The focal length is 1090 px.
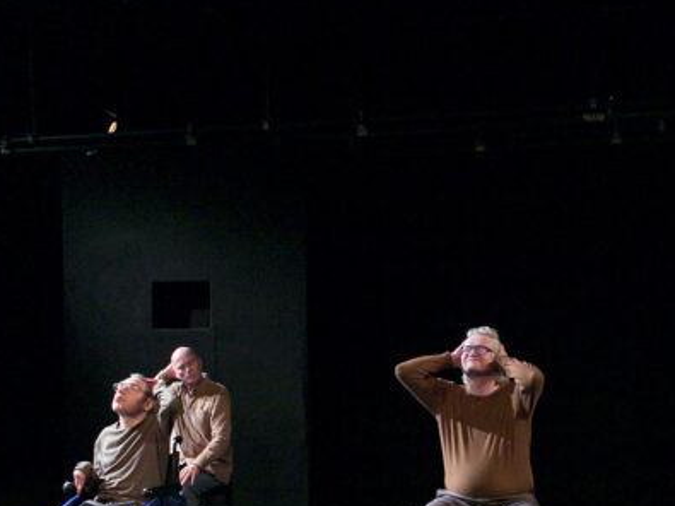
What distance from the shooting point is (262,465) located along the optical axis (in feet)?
27.1

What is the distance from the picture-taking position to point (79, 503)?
490 centimetres

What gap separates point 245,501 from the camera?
27.2 ft

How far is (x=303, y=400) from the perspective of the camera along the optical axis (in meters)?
8.12

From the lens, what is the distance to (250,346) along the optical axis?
8.32m

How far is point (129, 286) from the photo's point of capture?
877 cm

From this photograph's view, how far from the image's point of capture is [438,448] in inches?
336

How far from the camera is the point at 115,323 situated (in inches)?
345

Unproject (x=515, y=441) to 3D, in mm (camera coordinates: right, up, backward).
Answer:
(829, -882, -5003)

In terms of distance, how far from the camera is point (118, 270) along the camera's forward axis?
28.9ft

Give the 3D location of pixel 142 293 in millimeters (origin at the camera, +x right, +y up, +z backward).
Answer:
(-1518, -331, -8713)
